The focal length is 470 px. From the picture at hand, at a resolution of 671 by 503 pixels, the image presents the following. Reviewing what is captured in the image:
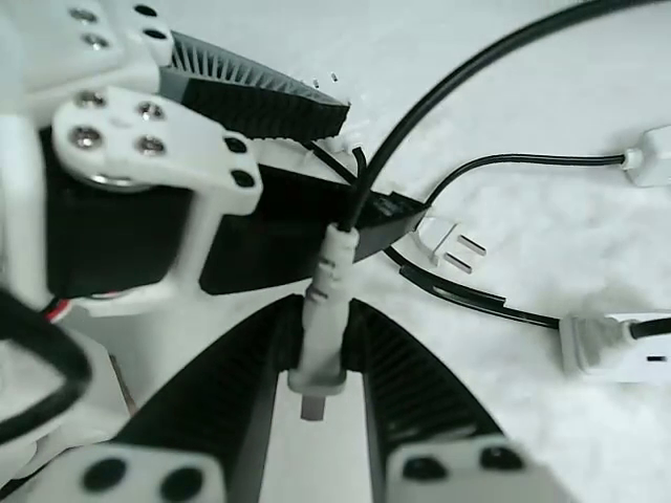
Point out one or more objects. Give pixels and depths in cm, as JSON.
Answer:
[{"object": "white plug", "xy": [320, 351], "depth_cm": 12.3}, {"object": "loose two-prong plug", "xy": [453, 244], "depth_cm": 24.9}]

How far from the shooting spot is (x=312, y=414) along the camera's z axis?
0.131 meters

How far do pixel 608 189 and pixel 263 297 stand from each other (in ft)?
0.641

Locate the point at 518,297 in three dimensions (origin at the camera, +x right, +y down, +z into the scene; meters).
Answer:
(0.085, 0.022, 0.232)

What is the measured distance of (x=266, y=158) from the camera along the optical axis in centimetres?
28.4

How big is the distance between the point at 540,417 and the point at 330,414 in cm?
9.1

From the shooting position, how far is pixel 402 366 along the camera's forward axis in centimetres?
10.5

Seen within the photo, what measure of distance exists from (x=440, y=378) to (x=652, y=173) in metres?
0.216

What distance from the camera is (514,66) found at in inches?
12.26

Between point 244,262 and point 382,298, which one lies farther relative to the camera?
point 382,298

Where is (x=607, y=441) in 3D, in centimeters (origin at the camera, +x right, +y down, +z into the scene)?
(11.0, 8.0, 19.9)

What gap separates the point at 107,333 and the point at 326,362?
0.161m

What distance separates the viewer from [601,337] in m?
0.184

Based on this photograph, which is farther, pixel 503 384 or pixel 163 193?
pixel 503 384

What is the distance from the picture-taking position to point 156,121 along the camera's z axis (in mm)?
90

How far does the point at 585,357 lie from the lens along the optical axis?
196 millimetres

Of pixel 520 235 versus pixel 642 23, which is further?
pixel 642 23

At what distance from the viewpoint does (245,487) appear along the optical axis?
84mm
